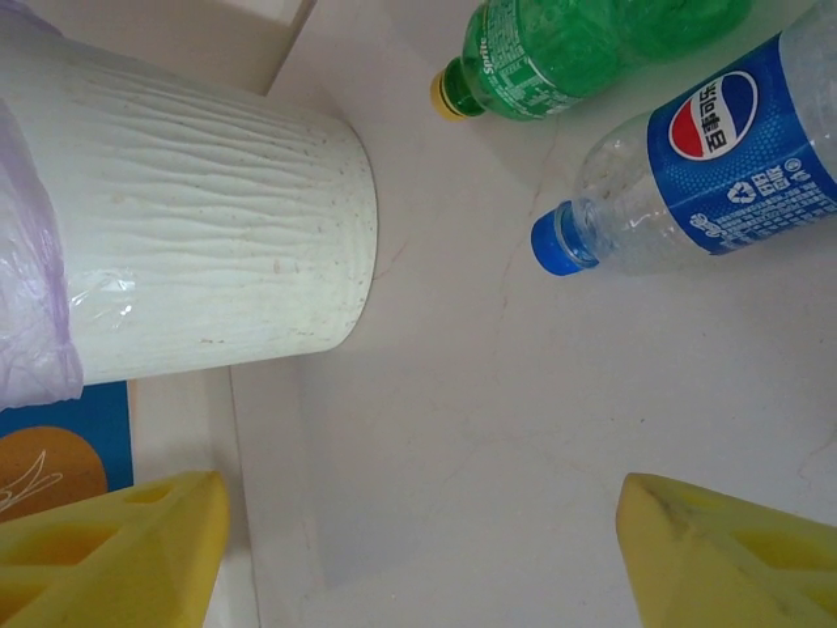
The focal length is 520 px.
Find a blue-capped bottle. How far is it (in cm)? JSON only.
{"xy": [713, 173], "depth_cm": 15.3}
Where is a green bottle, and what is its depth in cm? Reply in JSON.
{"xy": [536, 58], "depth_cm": 20.9}
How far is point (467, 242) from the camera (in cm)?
32.6
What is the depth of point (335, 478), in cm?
48.4
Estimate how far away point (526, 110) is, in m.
0.239
